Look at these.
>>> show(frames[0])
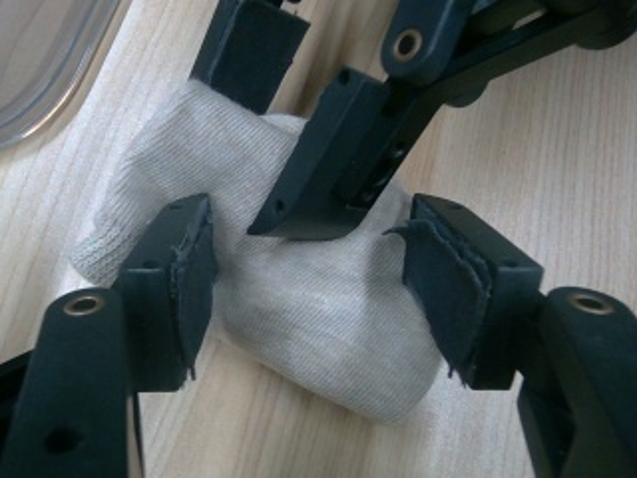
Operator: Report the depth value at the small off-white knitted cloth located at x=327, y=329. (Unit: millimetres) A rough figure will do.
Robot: 105 millimeters
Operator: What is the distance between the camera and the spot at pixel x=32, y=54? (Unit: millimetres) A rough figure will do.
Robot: 137 millimeters
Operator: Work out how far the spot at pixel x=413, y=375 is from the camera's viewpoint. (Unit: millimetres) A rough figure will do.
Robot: 107 millimeters
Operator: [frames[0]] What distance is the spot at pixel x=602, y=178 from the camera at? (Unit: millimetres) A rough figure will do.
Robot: 140 millimeters
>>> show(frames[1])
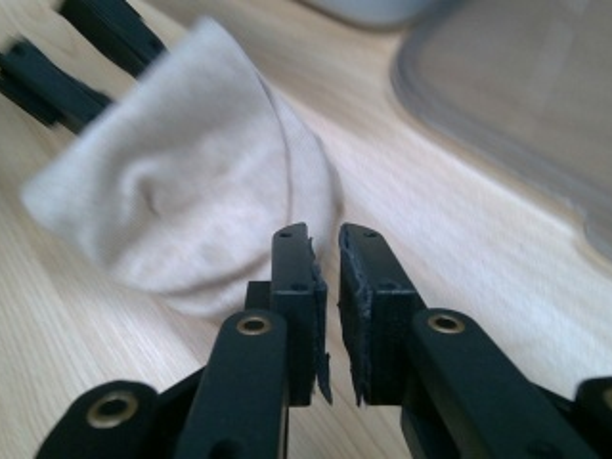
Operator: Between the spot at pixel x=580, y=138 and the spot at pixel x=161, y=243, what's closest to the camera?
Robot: The spot at pixel x=161, y=243
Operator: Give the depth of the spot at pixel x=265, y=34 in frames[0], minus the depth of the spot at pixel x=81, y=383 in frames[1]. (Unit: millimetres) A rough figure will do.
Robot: -27 millimeters
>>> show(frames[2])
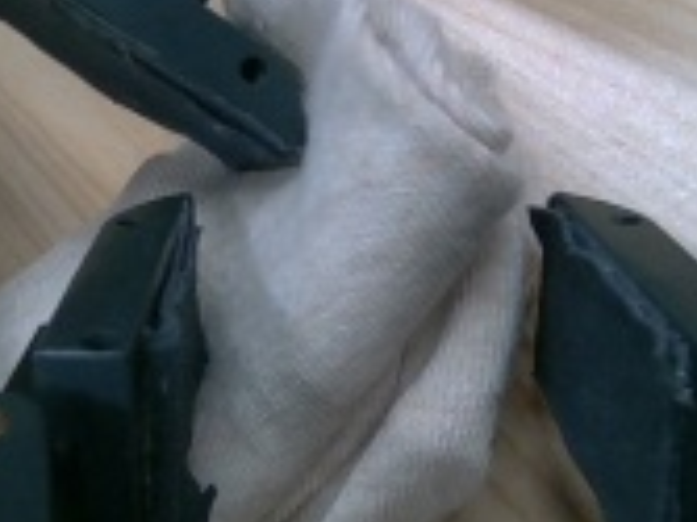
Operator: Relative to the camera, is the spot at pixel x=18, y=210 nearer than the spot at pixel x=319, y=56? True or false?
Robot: False
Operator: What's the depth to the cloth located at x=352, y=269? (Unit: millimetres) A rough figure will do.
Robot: 81 millimeters
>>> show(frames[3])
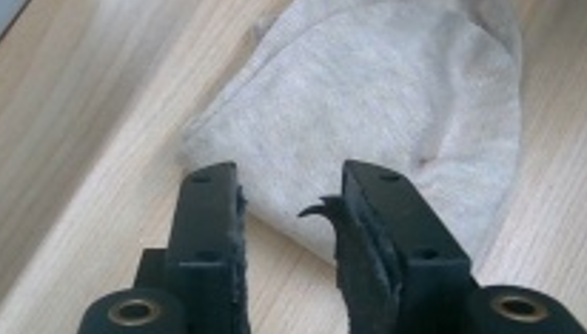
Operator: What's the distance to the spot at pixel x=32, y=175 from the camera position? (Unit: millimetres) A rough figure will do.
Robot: 177 millimeters
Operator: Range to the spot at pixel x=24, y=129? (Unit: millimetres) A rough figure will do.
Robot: 180 millimeters
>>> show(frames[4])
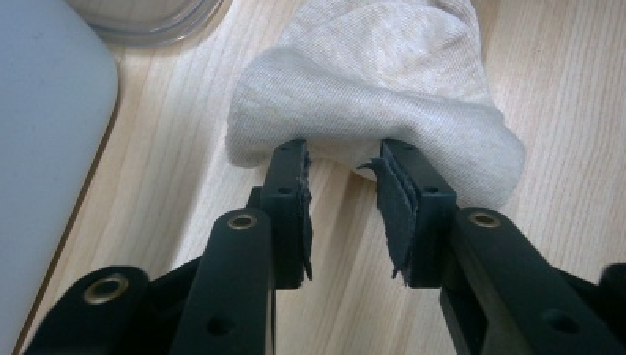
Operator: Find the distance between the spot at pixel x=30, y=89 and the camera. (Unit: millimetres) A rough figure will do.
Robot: 102 millimeters
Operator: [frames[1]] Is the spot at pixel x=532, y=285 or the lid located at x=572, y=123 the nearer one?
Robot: The spot at pixel x=532, y=285
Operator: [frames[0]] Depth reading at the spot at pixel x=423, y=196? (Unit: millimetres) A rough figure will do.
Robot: 102 millimeters
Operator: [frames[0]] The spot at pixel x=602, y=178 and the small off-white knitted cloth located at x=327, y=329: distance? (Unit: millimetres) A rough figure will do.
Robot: 101 millimeters
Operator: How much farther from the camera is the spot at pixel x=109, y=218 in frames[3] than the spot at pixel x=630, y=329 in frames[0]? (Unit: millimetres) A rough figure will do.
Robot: 109 millimeters
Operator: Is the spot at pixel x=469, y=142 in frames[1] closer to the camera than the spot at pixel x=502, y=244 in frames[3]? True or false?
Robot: True
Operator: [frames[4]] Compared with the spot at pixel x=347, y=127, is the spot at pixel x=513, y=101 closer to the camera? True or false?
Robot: False
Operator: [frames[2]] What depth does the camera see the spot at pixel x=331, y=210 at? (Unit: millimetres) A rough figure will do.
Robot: 82 millimeters
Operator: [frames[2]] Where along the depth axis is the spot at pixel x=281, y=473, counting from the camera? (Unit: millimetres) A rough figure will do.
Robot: 84 millimeters
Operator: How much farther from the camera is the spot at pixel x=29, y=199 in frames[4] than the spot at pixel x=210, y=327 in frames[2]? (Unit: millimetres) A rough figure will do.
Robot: 26 millimeters
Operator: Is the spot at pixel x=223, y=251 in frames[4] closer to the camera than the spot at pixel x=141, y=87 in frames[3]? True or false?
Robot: True
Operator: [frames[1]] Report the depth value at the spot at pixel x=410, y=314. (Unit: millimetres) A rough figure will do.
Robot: 68 millimeters
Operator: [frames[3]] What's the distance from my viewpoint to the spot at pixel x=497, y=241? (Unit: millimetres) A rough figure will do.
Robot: 195 millimeters
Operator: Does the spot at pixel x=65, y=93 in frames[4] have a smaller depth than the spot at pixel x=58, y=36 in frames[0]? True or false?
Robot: True
